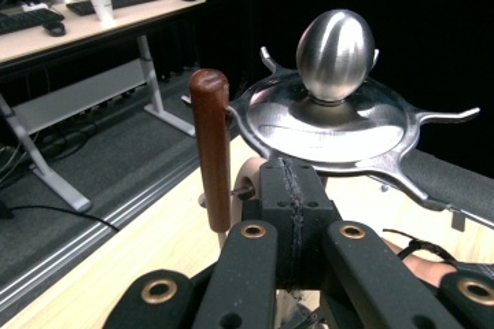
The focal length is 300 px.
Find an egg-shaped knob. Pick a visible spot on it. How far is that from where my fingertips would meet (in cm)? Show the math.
Where the fingertips would meet: pixel (283, 184), depth ~ 11.4 cm
Egg-shaped knob: pixel (335, 51), depth ~ 11.4 cm
Ahead = object depth - fingertip depth = 11.4 - 11.4 = 0.0 cm
Right of the fingertips ~ 2.0 cm
Down from the fingertips ~ -5.1 cm
Straight-line distance = sqrt(ahead**2 + right**2 + down**2) = sqrt(0.0**2 + 2.0**2 + (-5.1)**2) = 5.5 cm
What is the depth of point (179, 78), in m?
2.423
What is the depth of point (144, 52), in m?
1.694
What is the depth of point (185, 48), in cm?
243.0
